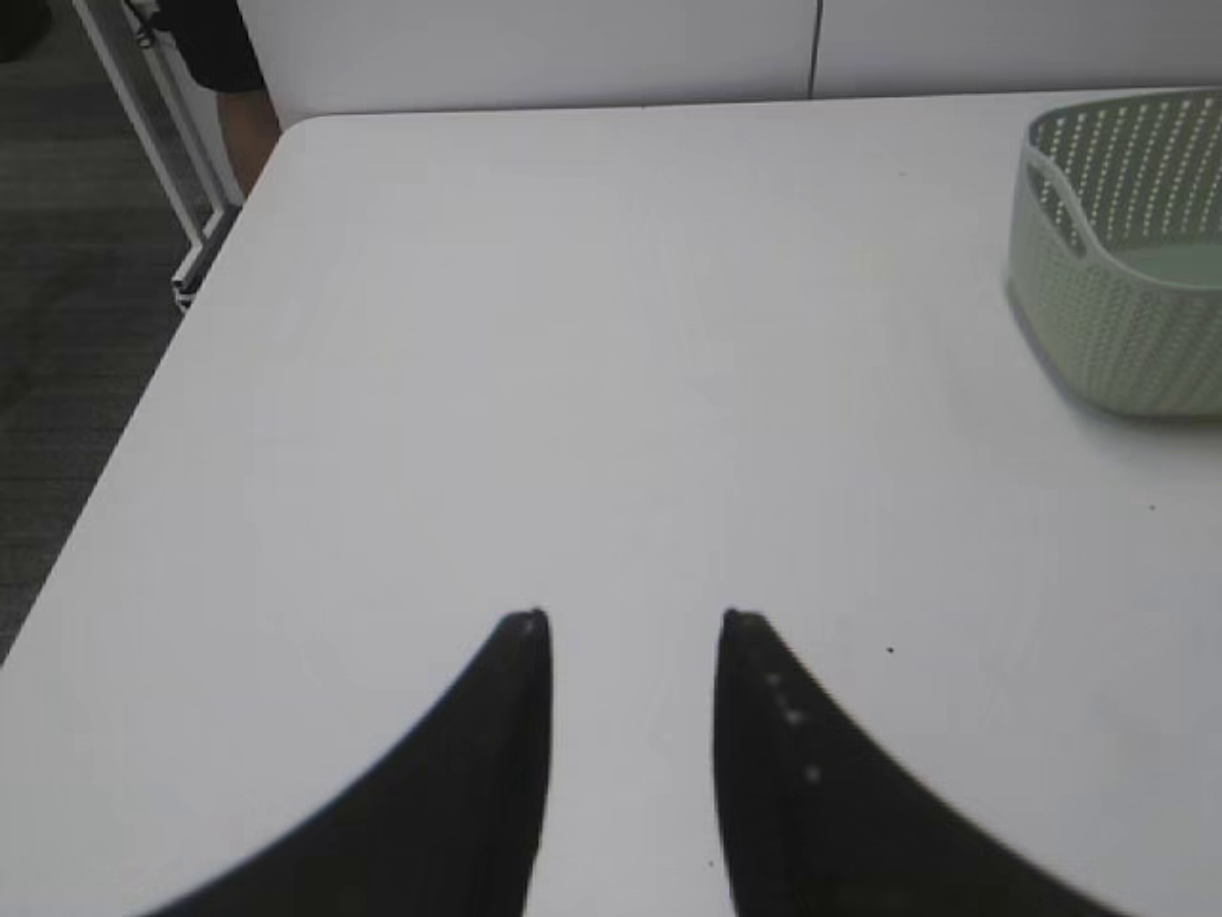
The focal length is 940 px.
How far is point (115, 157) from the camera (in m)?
2.018
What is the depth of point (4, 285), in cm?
174.0
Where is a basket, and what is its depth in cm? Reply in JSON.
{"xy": [1127, 344], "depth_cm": 40.1}
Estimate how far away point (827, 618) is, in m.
0.382
